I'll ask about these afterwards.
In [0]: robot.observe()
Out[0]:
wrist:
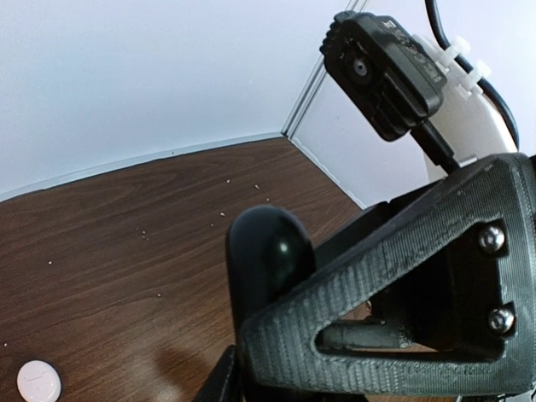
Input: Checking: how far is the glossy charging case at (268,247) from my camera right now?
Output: Maybe 6.9 centimetres.
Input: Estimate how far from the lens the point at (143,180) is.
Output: Approximately 45.8 centimetres.
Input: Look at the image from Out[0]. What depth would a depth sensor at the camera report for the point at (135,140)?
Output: Around 47.4 centimetres.
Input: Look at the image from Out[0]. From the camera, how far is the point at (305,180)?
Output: Maybe 64.7 centimetres.
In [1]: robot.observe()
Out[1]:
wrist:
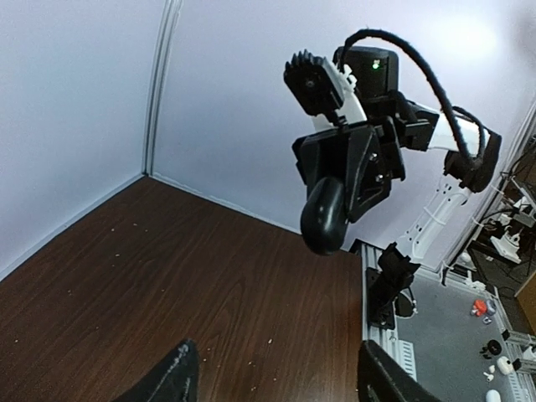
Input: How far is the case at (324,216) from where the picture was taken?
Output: Roughly 17.2 centimetres.
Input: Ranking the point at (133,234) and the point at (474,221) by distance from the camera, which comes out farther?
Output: The point at (474,221) is further.
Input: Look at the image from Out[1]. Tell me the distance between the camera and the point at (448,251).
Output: Estimated at 76.5 centimetres.
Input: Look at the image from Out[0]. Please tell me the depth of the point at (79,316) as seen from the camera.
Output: About 26.9 centimetres from the camera.
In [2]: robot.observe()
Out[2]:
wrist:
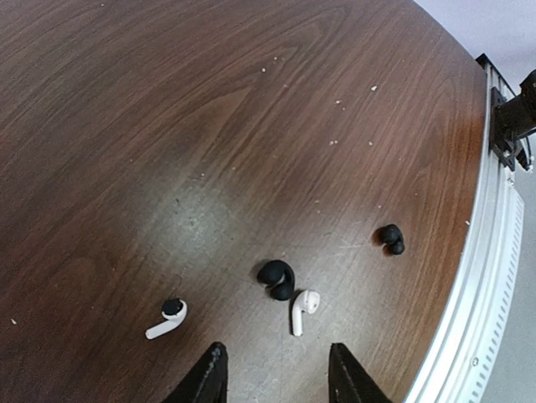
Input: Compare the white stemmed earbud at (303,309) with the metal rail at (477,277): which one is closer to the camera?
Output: Going with the white stemmed earbud.
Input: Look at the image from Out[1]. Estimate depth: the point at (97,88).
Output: Around 52.5 centimetres.
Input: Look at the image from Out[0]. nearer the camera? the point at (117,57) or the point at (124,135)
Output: Should be the point at (117,57).
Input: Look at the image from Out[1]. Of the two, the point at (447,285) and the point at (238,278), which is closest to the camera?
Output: The point at (238,278).
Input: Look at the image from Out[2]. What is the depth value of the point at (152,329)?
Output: It's 15.1 centimetres away.
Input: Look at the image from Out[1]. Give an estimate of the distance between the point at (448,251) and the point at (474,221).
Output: Close to 13.1 centimetres.
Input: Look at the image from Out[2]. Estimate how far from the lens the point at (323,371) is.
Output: Around 18.0 centimetres.
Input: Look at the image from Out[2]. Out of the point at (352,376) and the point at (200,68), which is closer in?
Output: I'd say the point at (352,376).
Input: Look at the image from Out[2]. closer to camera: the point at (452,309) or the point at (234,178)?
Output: It's the point at (234,178).
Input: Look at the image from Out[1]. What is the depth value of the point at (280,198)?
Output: Its depth is about 80.9 centimetres.
